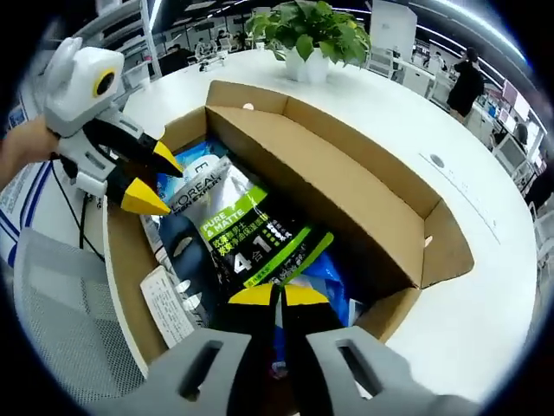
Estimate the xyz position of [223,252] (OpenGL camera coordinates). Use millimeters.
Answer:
(-42, -37, -136)

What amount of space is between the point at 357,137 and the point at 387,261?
192 millimetres

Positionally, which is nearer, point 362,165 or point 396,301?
point 396,301

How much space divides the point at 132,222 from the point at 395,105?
0.673m

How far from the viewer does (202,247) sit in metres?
0.140

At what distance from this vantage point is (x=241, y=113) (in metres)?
0.216

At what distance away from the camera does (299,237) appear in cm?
13.0

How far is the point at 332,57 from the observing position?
373 millimetres

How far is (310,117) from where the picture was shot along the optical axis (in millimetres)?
272

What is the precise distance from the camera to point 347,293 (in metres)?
0.118

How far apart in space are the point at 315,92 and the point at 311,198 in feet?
1.451

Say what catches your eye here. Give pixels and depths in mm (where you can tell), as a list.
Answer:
- plant (316, 35)
- pouch (251, 238): 140 mm

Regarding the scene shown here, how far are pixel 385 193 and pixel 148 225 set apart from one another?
0.906ft

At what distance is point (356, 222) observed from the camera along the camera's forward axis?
102mm

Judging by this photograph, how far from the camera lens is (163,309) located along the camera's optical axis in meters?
0.093

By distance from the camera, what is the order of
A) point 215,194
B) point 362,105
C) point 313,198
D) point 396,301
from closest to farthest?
1. point 396,301
2. point 313,198
3. point 215,194
4. point 362,105

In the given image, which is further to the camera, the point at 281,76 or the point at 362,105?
the point at 281,76

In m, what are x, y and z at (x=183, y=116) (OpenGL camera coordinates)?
(-0.124, 0.116, -0.196)
